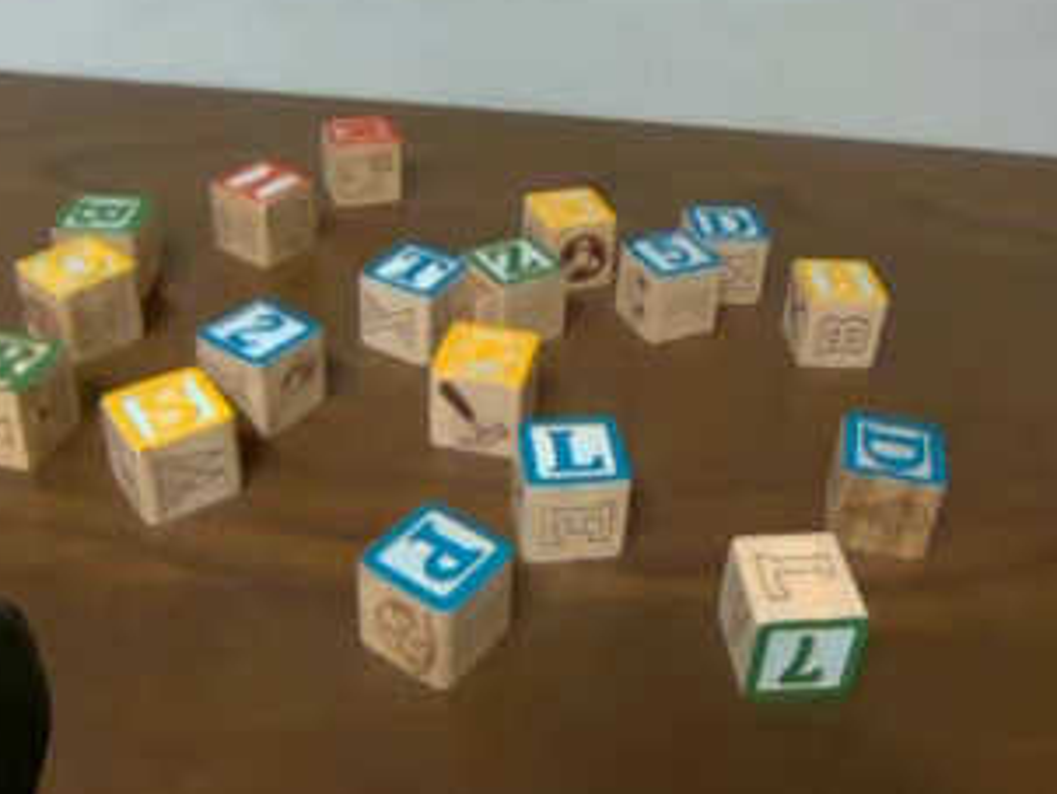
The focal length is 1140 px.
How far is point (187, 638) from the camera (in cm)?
30.1
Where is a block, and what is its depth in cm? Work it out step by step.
Position in the image: (442, 561)
Opposite edges: (397, 663), (472, 521)
Size in pixels = √((472 − 397)² + (663 − 521)²) = 161 px
Real size ≈ 4.1 cm
Distance = focal length × real size ÷ size in pixels = 1140 × 4.1 ÷ 161 = 29.0 cm
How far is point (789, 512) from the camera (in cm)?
36.3
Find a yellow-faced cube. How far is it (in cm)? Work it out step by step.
Position in the image: (169, 417)
Opposite edges: (152, 379), (195, 508)
Size in pixels = √((195 − 152)² + (508 − 379)²) = 136 px
Real size ≈ 4.1 cm
Distance = focal length × real size ÷ size in pixels = 1140 × 4.1 ÷ 136 = 34.4 cm
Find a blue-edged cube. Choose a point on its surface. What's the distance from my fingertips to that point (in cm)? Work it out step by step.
Where the fingertips would meet: at (602, 709), depth ≈ 9.5 cm
Blue-edged cube: at (260, 355), depth ≈ 35.8 cm
Ahead = object depth − fingertip depth = 35.8 − 9.5 = 26.3 cm
Right of the fingertips ≈ -10.8 cm
Down from the fingertips ≈ -1.5 cm
Straight-line distance = √(ahead² + right² + down²) = √(26.3² + (-10.8)² + (-1.5)²) = 28.5 cm
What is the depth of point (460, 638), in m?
0.285
